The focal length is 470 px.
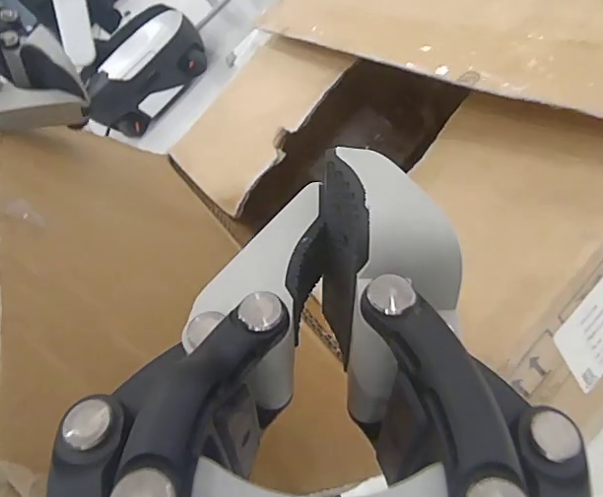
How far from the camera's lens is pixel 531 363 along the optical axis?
0.528ft

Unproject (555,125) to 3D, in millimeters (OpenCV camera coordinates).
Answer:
(101, -48, 178)

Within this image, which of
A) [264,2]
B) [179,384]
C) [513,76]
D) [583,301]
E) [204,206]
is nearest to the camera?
[179,384]

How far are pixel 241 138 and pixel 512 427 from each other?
0.898 ft

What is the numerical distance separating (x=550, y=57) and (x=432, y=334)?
0.528 feet

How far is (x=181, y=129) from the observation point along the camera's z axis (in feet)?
6.902

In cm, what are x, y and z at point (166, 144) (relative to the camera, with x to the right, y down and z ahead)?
(-62.3, -46.2, 210.8)

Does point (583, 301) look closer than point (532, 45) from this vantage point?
Yes

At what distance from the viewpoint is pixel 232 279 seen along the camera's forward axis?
0.096m

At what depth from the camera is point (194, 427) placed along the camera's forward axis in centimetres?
7.2

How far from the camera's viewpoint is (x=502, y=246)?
0.170 meters

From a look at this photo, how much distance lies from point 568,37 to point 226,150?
0.218 metres

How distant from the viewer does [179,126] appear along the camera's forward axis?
6.970ft

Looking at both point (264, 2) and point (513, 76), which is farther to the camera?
point (264, 2)

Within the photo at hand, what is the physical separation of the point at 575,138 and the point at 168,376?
0.552 feet

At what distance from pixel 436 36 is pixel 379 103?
17.4cm

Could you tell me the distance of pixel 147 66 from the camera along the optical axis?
2.086 meters

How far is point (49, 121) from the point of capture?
0.253 metres

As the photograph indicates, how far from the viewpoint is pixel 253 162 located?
29.5cm

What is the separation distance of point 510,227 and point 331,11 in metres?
0.221

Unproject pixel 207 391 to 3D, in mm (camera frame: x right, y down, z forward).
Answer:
(-15, 22, 76)

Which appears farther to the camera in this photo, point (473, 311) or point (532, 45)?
point (532, 45)

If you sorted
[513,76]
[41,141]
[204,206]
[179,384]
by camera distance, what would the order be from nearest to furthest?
[179,384], [513,76], [41,141], [204,206]
